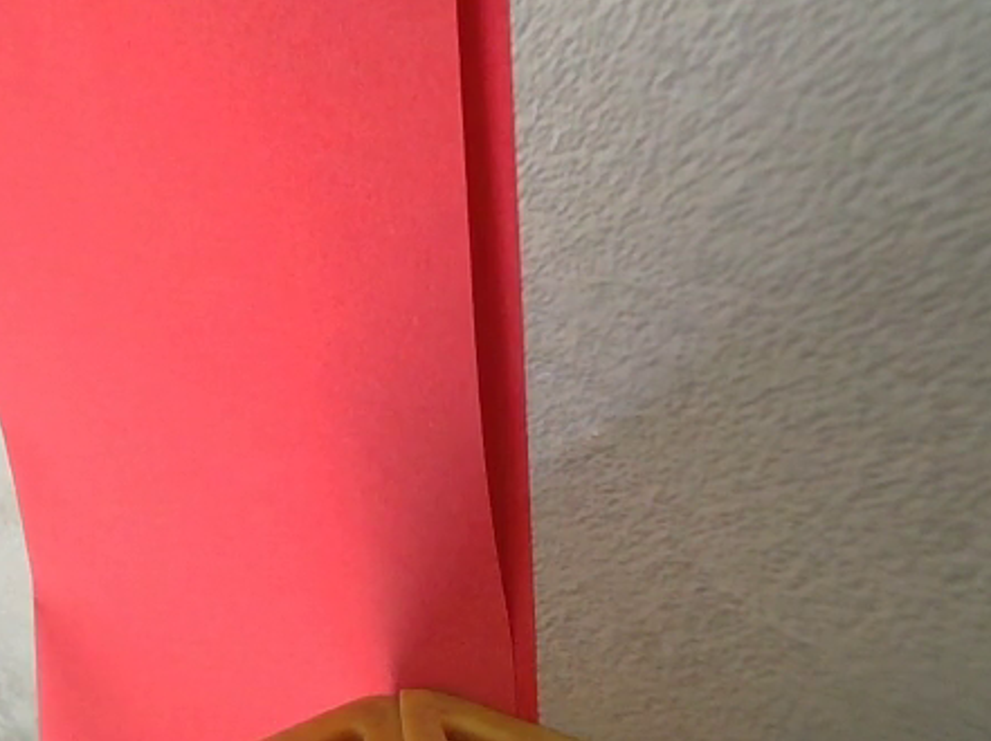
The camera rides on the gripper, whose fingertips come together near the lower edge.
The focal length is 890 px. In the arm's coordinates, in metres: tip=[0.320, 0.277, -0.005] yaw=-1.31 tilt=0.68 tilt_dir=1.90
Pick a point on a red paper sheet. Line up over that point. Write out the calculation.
Red paper sheet: at (187, 115)
Where the gripper would land: (421, 731)
Error right in the picture ≈ -0.024 m
Error up in the picture ≈ 0.060 m
Picture right, in the arm's axes = (cos(yaw), sin(yaw)) = (cos(-1.31), sin(-1.31)) = (0.258, -0.966)
Picture up, in the arm's axes = (-sin(yaw), cos(yaw)) = (0.966, 0.258)
Move = error right × picture right + error up × picture up = -0.024 × (0.258, -0.966) + 0.060 × (0.966, 0.258) = (0.052, 0.039) m
Goal = tip + move = (0.320, 0.277) + (0.052, 0.039) = (0.372, 0.316) m
Distance to move = √(0.052² + 0.039²) = 0.065 m
Lined up to begin with (within 0.02 m)? 0.065 ≥ 0.02, so no
